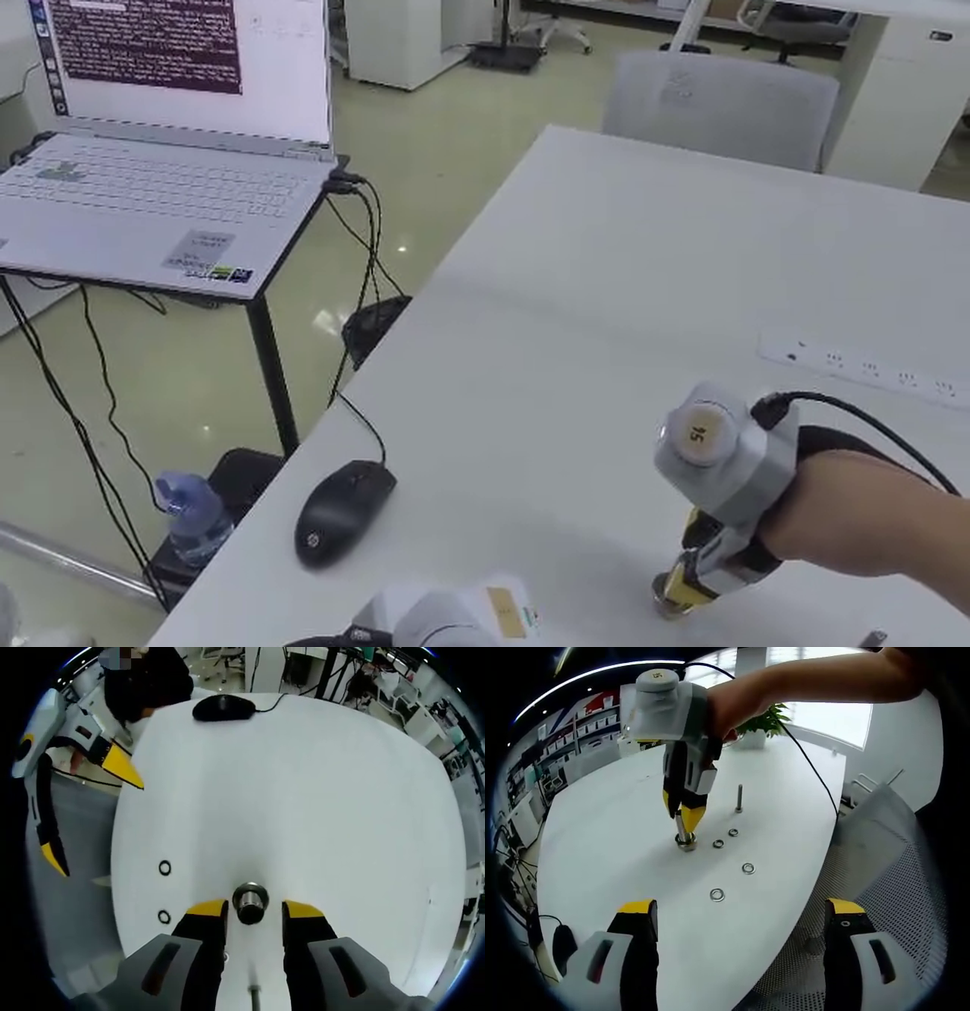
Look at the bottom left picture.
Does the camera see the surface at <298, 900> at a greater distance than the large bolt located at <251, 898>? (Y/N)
Y.
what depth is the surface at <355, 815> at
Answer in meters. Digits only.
0.185
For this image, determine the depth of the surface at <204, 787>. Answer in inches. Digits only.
7.7
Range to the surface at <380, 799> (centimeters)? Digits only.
19.1
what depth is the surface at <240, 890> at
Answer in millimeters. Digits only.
150
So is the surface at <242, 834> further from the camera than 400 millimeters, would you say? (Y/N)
N.
